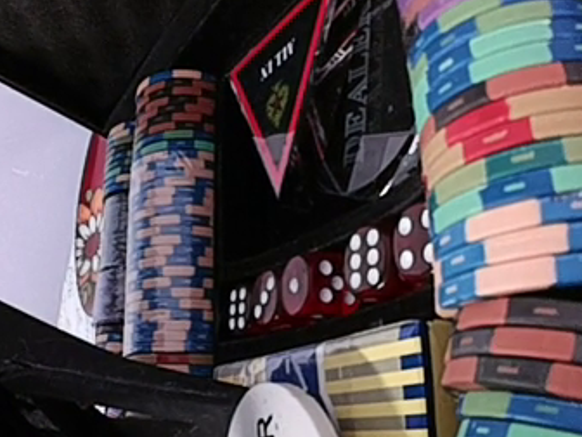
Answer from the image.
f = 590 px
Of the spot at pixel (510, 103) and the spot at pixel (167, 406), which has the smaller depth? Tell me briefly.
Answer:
Should be the spot at pixel (510, 103).
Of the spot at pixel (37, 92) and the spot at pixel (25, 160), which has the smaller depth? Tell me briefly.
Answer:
Should be the spot at pixel (37, 92).
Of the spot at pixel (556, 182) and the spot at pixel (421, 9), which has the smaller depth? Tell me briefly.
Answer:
Should be the spot at pixel (556, 182).
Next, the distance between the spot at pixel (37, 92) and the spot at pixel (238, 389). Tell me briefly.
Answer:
20.0 cm
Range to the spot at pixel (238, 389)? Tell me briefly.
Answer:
Maybe 12.7 cm.
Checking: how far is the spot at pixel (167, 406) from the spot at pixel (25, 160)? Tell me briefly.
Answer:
Roughly 49.2 cm.
